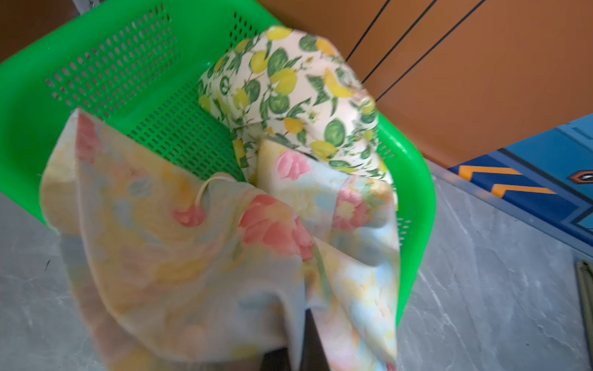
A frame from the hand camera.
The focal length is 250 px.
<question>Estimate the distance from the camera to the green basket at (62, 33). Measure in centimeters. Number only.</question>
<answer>19.9</answer>
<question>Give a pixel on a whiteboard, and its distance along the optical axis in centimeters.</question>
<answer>whiteboard not found</answer>
